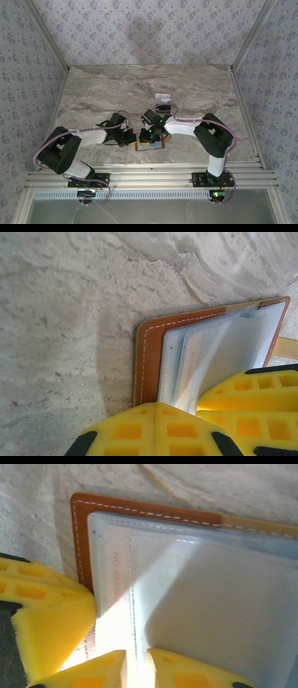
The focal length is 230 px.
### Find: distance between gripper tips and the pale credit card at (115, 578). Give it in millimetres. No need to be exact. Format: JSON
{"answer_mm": 35}

